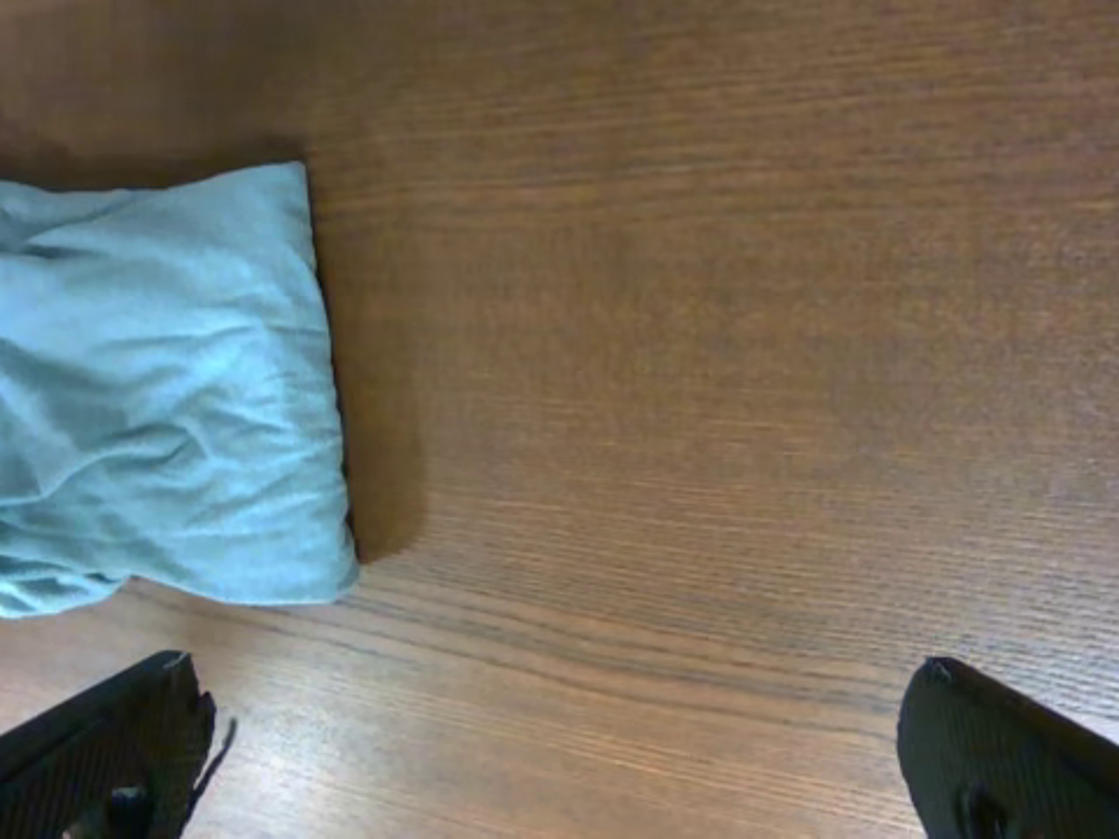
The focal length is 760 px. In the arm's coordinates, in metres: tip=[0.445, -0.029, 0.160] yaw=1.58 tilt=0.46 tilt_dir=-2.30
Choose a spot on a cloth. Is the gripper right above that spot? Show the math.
Cloth: at (106, 315)
Going straight down, the gripper lands at: (728, 464)
Gap right in the picture ≈ -0.231 m
Gap up in the picture ≈ 0.048 m
Picture right, in the arm's axes = (cos(yaw), sin(yaw)) = (cos(1.58), sin(1.58)) = (-0.009, 1.000)
Picture up, in the arm's axes = (-sin(yaw), cos(yaw)) = (-1.000, -0.009)
Move = gap right × picture right + gap up × picture up = -0.231 × (-0.009, 1.000) + 0.048 × (-1.000, -0.009) = (-0.046, -0.231) m
Goal = tip + move = (0.445, -0.029) + (-0.046, -0.231) = (0.399, -0.260) m
Length of the move = √((-0.046)² + (-0.231)²) = 0.236 m
Lined up (within 0.02 m)? 0.236 ≥ 0.02, so no
